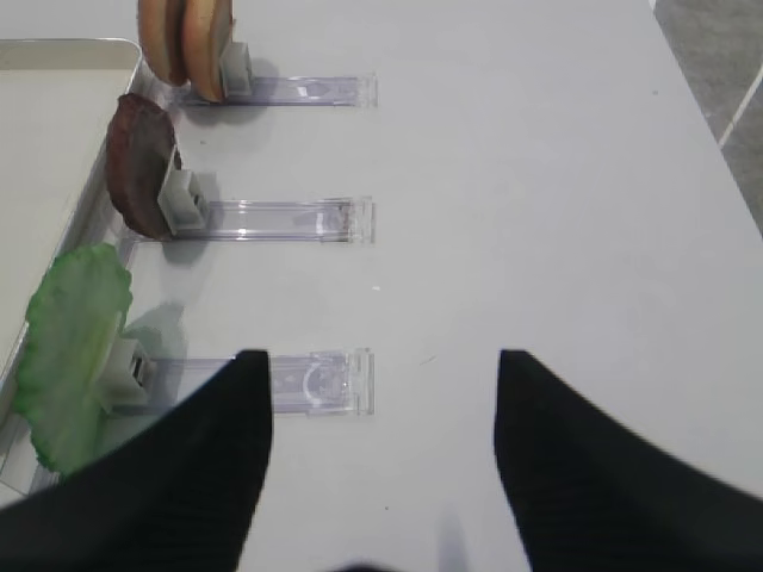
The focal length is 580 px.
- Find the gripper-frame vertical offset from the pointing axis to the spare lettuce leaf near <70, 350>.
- 2.3 inches down
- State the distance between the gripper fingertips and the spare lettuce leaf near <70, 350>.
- 7.5 inches
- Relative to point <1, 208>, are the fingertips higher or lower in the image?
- lower
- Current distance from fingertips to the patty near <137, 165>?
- 10.0 inches
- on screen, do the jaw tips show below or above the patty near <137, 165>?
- below
